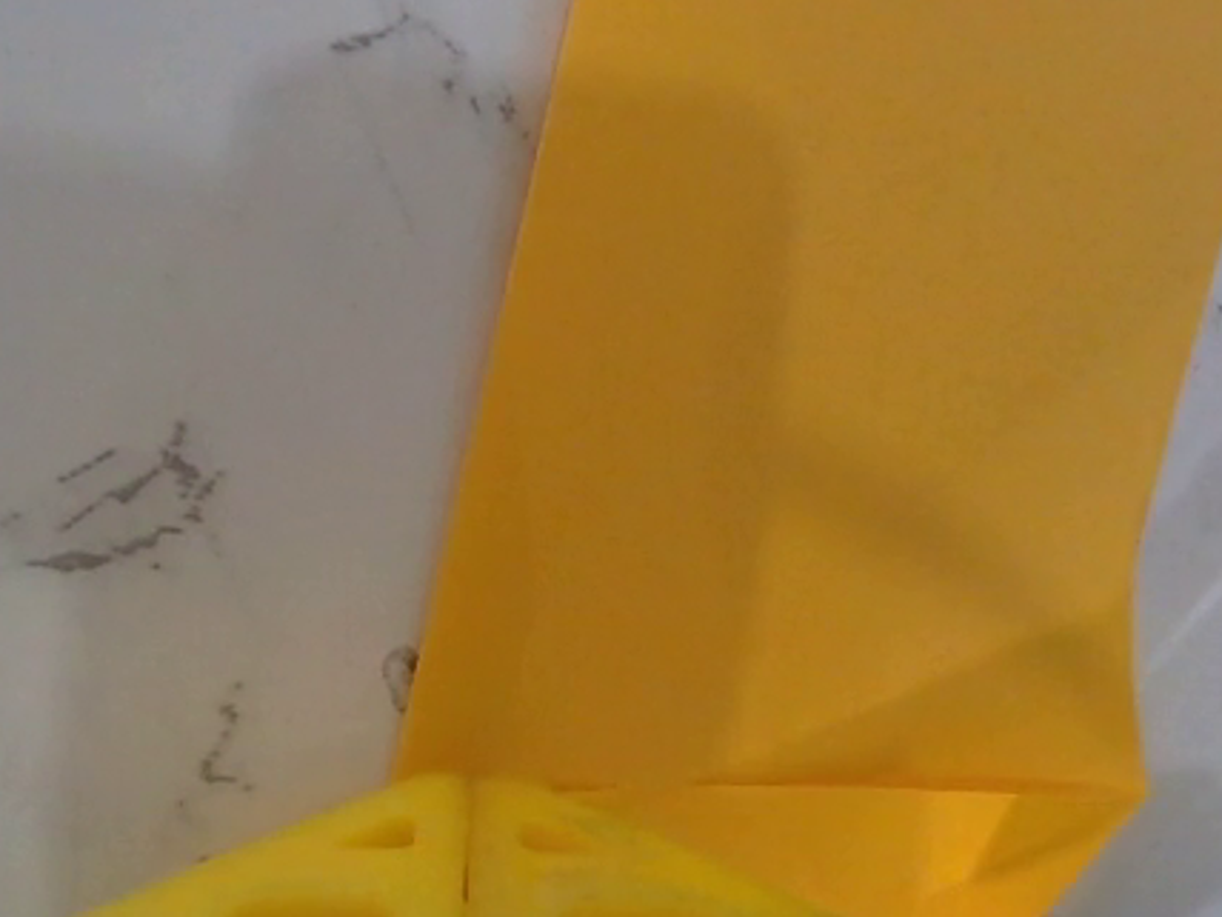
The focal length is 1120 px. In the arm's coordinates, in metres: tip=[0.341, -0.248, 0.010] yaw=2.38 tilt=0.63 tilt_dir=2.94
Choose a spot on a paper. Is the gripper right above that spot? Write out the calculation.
Paper: at (912, 72)
Where the gripper would land: (467, 837)
Offset right in the picture ≈ 0.047 m
Offset up in the picture ≈ 0.065 m
Picture right, in the arm's axes = (cos(yaw), sin(yaw)) = (cos(2.38), sin(2.38)) = (-0.724, 0.690)
Picture up, in the arm's axes = (-sin(yaw), cos(yaw)) = (-0.690, -0.724)
Move = offset right * picture right + offset up * picture up = 0.047 * (-0.724, 0.690) + 0.065 * (-0.690, -0.724) = (-0.079, -0.015) m
New position = tip + move = (0.341, -0.248) + (-0.079, -0.015) = (0.262, -0.263) m
Length of the move = sqrt((-0.079)^2 + (-0.015)^2) = 0.080 m
Lined up (within 0.02 m)? 0.080 >= 0.02, so no
